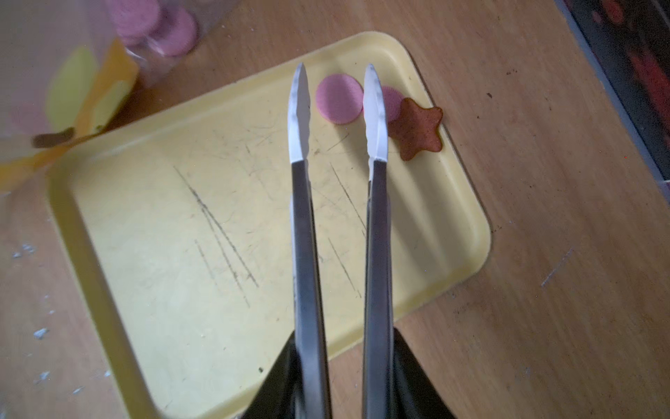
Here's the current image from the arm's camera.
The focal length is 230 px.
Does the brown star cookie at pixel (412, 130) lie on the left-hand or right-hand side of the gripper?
Right, as far as I can tell.
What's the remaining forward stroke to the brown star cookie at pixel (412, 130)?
Close to 0.15 meters.
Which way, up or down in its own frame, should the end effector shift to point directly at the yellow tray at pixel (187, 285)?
It's down in the gripper's frame.
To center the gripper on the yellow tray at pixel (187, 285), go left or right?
left
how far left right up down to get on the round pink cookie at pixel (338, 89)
About 0.00 meters left and 0.08 meters up.
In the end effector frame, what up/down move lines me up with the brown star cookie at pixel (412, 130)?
0.05 meters up.
